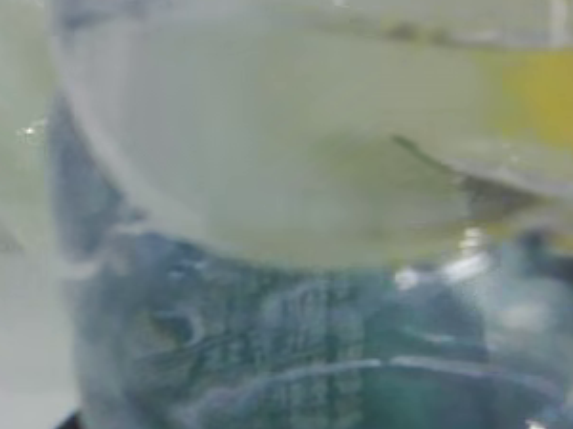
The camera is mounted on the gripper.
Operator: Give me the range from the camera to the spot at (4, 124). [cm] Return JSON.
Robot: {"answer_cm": 33.8}
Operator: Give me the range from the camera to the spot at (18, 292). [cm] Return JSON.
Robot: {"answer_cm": 30.3}
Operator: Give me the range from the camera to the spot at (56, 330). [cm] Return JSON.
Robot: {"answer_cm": 28.9}
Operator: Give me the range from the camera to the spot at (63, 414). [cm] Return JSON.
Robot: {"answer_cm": 26.8}
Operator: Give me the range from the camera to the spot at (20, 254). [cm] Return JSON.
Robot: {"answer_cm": 31.6}
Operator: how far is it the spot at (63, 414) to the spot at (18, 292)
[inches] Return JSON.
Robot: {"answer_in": 2.0}
